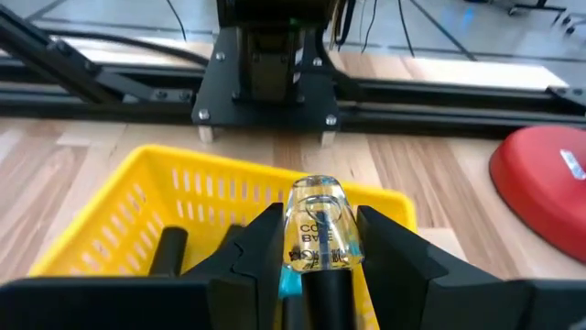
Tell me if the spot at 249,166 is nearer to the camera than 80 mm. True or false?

false

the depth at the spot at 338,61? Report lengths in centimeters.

38.9 cm

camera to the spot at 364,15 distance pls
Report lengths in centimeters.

305.5 cm

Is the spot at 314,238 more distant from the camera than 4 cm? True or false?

true

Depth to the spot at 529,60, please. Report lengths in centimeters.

262.1 cm

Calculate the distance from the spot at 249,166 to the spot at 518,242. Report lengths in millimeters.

200 mm

